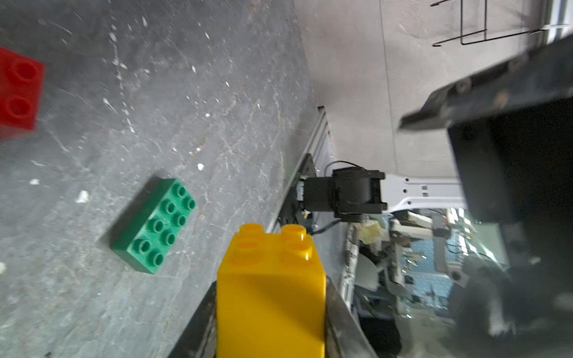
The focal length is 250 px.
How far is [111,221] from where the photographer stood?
17.8cm

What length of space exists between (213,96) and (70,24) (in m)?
0.15

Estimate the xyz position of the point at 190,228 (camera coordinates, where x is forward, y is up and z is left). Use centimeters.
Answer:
(24.7, -4.4, 9.4)

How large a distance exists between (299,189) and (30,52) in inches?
16.31

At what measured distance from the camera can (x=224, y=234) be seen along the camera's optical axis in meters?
0.30

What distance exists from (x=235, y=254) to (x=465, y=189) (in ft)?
0.43

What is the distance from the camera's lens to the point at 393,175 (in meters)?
0.43

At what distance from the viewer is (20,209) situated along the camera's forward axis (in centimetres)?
13.2

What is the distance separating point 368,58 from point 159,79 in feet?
1.84

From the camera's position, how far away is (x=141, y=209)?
0.644 ft

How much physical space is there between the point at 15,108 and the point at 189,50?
0.579 feet

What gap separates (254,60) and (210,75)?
11.9 cm

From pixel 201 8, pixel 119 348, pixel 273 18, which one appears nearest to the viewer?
pixel 119 348

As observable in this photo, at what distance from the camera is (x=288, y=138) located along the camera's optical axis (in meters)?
0.48

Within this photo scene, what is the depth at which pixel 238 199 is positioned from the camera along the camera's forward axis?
1.067ft

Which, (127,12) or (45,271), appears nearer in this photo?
(45,271)

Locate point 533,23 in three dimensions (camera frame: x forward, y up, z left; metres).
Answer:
(0.501, 0.286, -0.481)

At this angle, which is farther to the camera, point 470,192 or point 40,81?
point 470,192

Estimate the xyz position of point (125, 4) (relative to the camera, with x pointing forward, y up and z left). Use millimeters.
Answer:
(185, 133, 131)

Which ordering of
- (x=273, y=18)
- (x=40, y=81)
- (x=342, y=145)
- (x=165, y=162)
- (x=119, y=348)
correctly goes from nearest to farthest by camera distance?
(x=40, y=81) → (x=119, y=348) → (x=165, y=162) → (x=273, y=18) → (x=342, y=145)

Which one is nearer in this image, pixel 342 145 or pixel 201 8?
pixel 201 8

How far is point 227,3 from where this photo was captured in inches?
12.34

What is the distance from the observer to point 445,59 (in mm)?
580
